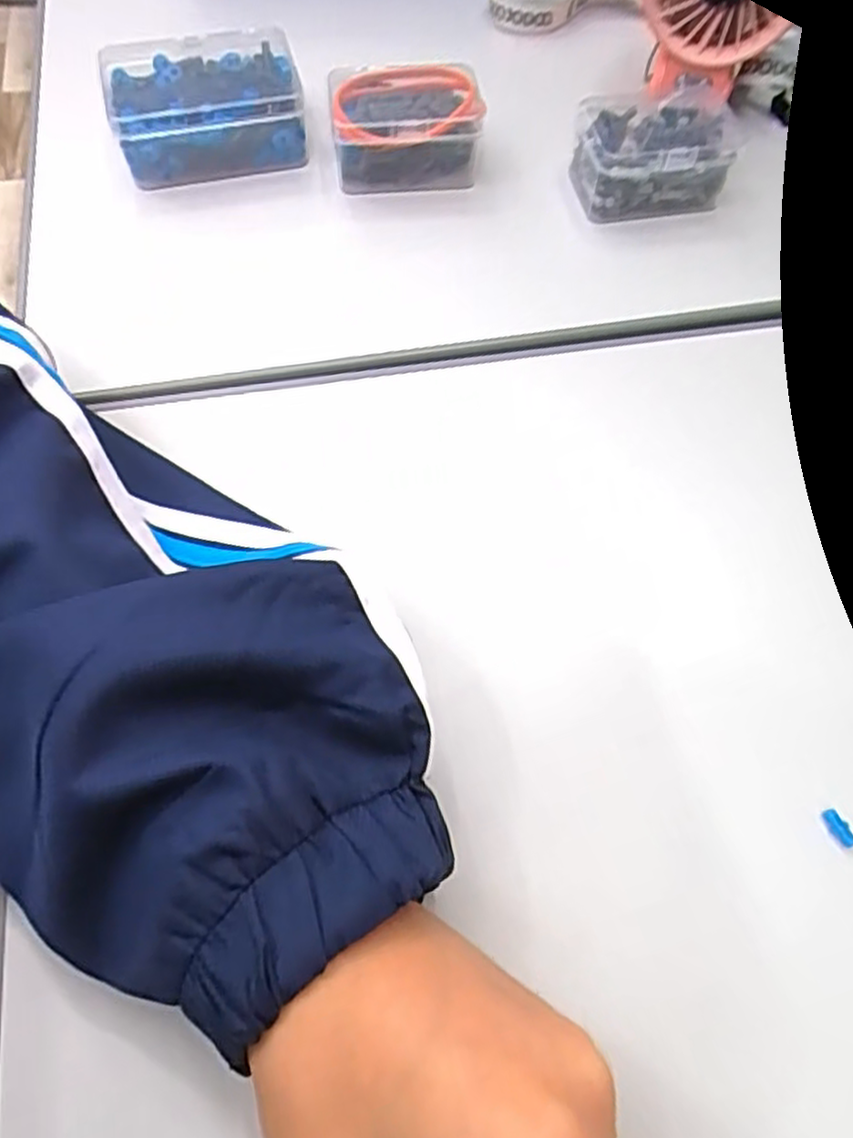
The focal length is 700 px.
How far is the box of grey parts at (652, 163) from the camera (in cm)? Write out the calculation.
Edges: (572, 153), (736, 153)
True size ≈ 8.3 cm
Apparent size = 736 − 572 = 164 px
Depth = focal length × true size ÷ apparent size = 700 × 8.3 ÷ 164 = 35.4 cm
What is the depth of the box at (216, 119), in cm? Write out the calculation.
Edges: (107, 120), (303, 94)
True size ≈ 10.1 cm
Apparent size = √((303 − 107)² + (120 − 94)²) = 198 px
Depth = focal length × true size ÷ apparent size = 700 × 10.1 ÷ 198 = 35.7 cm
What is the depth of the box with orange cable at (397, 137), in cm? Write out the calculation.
Edges: (329, 111), (486, 111)
True size ≈ 7.9 cm
Apparent size = 486 − 329 = 157 px
Depth = focal length × true size ÷ apparent size = 700 × 7.9 ÷ 157 = 35.2 cm
